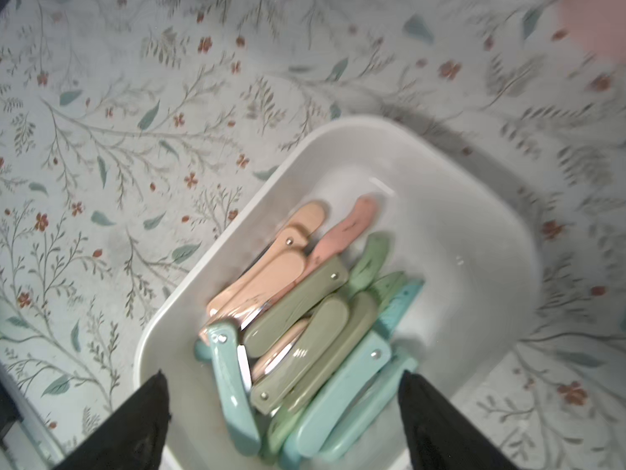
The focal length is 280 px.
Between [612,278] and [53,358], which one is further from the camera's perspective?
[53,358]

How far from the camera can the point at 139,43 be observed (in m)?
0.293

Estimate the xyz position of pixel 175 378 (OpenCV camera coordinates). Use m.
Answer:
(-0.105, 0.101, 0.208)

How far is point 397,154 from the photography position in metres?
0.204

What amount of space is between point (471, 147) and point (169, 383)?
0.290 meters

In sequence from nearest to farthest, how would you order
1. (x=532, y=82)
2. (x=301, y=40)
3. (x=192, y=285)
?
(x=192, y=285)
(x=532, y=82)
(x=301, y=40)

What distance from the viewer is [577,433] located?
0.680 feet

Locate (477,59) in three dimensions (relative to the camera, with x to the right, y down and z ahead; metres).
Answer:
(0.138, -0.138, 0.249)

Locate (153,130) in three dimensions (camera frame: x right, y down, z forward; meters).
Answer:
(-0.166, -0.101, 0.277)

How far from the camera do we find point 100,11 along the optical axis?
12.07 inches

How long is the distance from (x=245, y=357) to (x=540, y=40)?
33.6 centimetres

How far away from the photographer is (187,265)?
0.836 ft

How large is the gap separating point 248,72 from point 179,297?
0.210m

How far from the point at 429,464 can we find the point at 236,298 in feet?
0.533

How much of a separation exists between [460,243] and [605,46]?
0.184m

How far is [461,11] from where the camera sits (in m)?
0.256

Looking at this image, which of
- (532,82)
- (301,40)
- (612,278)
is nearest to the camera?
(612,278)

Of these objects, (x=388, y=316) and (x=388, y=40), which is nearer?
(x=388, y=316)

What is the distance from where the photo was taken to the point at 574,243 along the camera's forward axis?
22.3 centimetres

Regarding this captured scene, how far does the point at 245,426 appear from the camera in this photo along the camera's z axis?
0.693 feet

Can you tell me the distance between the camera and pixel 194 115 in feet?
0.900

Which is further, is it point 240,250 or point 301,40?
point 301,40

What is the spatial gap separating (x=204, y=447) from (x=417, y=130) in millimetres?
282
